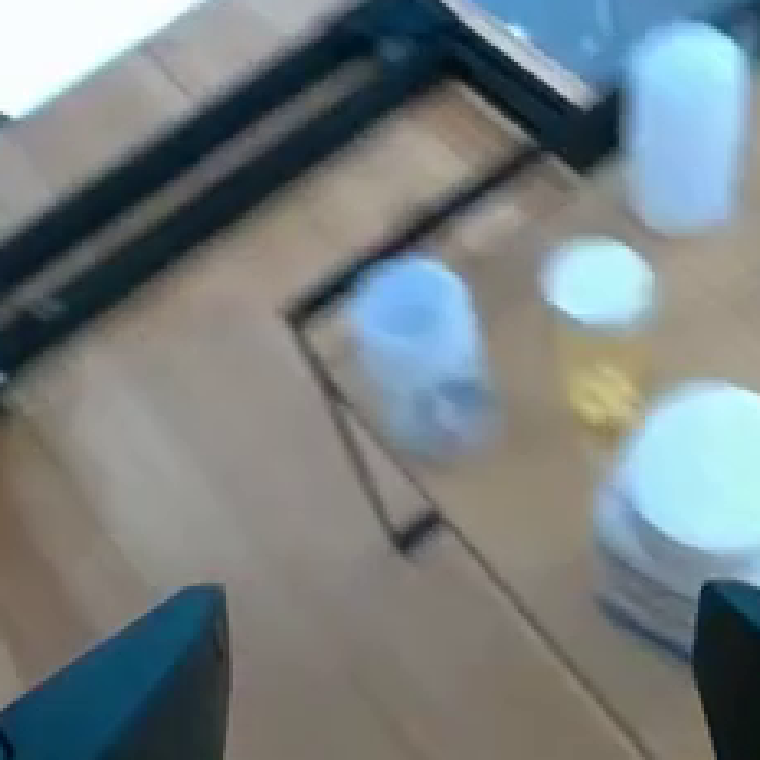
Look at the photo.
**If a waterline drawn on the image rose steadily from its bottom edge, which of the yellow bottle at (x=594, y=276) or the tall white bottle at (x=689, y=67) would it reach first?**
the yellow bottle

**Compared with the left side of the image, does the right side show more or less of the yellow bottle at (x=594, y=276)?**
more

